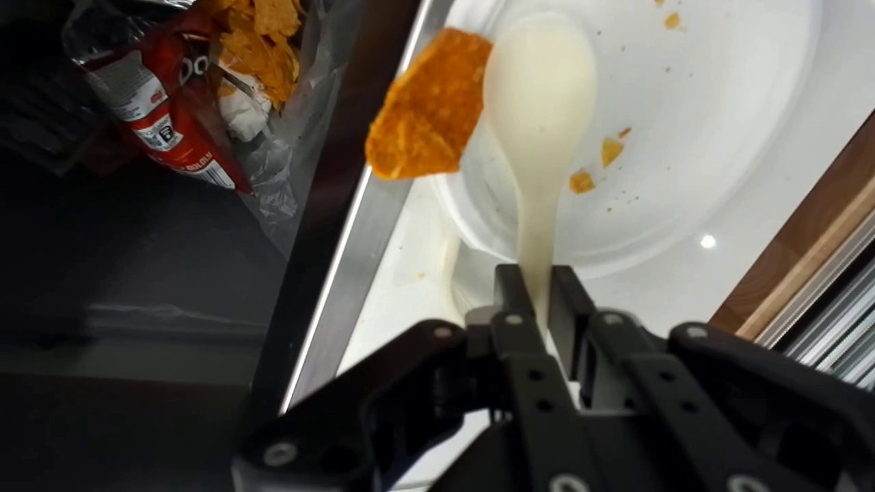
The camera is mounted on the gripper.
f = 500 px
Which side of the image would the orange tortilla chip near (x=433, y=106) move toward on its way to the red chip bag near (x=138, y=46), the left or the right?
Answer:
left
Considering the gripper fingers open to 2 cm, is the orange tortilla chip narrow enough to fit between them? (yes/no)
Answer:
no
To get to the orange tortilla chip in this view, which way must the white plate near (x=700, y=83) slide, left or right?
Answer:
left
